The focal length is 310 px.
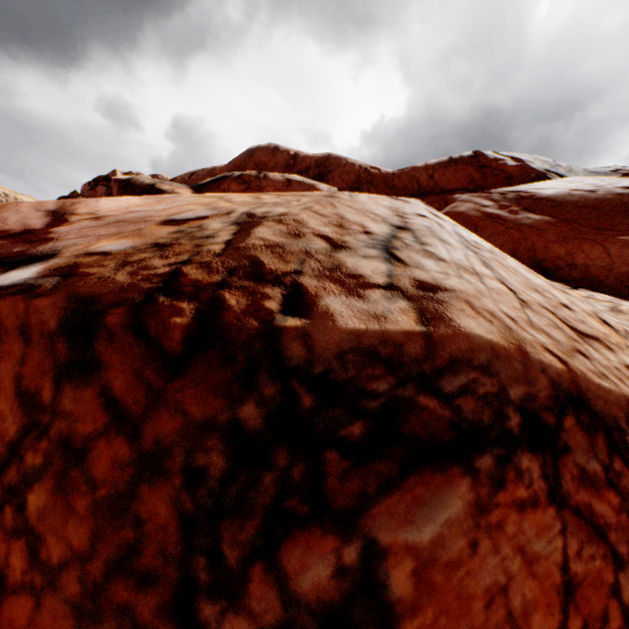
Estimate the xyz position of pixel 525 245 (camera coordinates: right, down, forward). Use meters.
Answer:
(6.96, -2.29, 10.38)

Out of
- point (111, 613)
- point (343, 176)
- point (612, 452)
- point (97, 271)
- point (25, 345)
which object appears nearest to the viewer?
point (111, 613)

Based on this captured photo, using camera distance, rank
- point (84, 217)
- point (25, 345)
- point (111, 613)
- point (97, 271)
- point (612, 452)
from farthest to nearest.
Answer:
point (84, 217) → point (612, 452) → point (97, 271) → point (25, 345) → point (111, 613)

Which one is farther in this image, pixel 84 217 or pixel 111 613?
pixel 84 217

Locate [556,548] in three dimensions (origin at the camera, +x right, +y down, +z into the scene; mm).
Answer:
(1987, 1923, 2580)

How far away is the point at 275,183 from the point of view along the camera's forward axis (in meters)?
14.4

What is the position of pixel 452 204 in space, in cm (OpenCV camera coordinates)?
(560, -445, 1276)

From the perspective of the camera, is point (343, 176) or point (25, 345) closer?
point (25, 345)

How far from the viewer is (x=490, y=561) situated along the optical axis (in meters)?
2.32

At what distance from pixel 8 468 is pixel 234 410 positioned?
5.88 feet

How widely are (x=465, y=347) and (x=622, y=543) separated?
2436 mm

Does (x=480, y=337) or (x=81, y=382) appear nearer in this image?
(x=81, y=382)

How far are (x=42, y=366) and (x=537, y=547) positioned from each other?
13.2 feet

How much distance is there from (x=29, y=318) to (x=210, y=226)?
1973 millimetres

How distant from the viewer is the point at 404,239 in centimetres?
398

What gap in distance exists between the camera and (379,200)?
504cm

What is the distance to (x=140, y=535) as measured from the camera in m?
1.89

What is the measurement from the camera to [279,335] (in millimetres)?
2293

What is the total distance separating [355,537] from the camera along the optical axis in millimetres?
2051

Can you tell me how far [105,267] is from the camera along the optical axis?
2.80 metres

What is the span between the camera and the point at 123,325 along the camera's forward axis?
81.4 inches

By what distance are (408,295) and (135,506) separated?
2604mm

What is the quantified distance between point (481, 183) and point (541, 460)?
49.8ft
